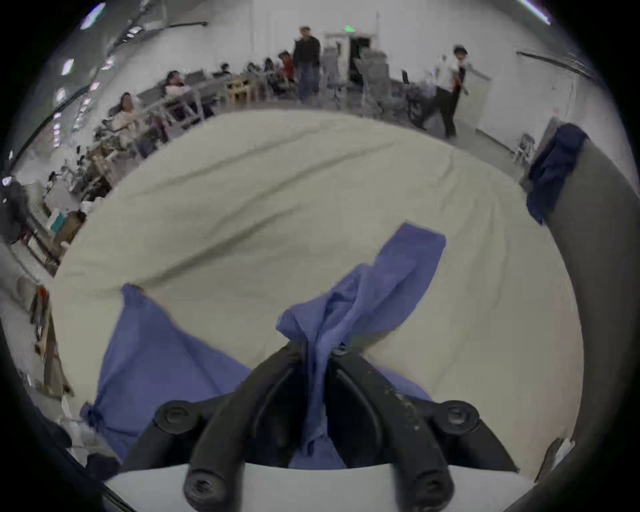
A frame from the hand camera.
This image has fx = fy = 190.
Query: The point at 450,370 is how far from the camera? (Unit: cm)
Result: Roughly 19.1 centimetres from the viewpoint.
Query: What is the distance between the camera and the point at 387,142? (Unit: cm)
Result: The point at 387,142 sits about 58.3 centimetres away.
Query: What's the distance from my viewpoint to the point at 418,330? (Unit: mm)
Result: Somewhere near 228 millimetres.
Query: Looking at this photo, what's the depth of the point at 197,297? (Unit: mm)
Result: 248 millimetres from the camera.
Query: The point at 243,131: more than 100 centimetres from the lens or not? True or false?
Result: false
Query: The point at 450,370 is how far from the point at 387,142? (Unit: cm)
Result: roughly 70.0 centimetres
